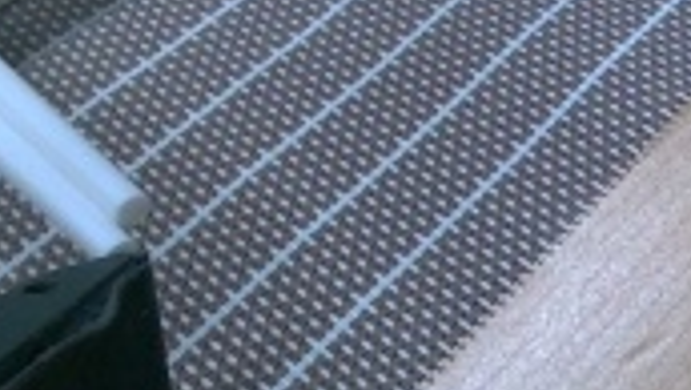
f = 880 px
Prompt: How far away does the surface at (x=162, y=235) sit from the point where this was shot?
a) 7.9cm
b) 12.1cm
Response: b)

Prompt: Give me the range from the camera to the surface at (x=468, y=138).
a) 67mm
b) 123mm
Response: b)

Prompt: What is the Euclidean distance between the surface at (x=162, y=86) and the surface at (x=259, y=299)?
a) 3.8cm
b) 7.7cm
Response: a)

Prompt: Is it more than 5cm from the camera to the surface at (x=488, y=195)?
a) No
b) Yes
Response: b)

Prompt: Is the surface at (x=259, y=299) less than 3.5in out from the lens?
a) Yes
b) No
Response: b)

